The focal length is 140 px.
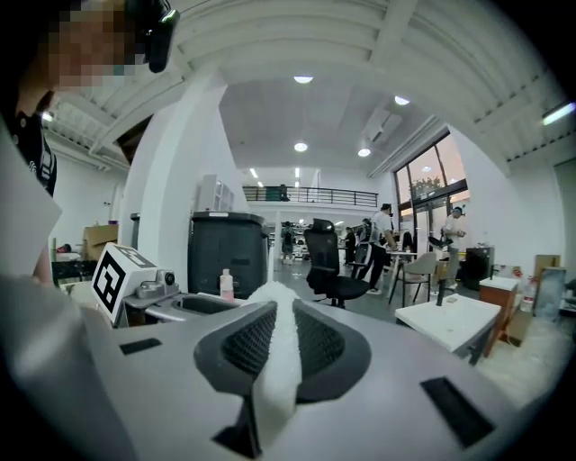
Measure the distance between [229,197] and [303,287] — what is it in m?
2.372

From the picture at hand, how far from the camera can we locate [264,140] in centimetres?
543.7

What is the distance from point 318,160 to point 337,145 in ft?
3.807

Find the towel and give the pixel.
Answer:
[280, 361]

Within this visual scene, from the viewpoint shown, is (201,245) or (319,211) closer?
(201,245)

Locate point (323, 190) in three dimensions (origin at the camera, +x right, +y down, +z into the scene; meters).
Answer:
(1.734, -2.085, 6.228)

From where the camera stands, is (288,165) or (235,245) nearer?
(235,245)

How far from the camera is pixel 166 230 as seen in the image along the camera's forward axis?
23.51 inches

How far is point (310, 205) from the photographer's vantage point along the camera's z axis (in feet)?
20.187

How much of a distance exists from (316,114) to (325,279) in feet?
18.225

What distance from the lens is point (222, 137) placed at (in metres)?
2.432

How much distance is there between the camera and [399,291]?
1965mm

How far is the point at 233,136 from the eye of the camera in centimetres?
496.6

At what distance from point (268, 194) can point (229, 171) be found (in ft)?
11.454

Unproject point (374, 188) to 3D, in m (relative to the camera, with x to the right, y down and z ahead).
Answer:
(4.472, -2.319, 6.070)

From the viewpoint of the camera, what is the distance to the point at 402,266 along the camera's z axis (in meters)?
1.400

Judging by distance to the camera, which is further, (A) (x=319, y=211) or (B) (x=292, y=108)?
(A) (x=319, y=211)

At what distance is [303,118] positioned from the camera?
4.180 meters
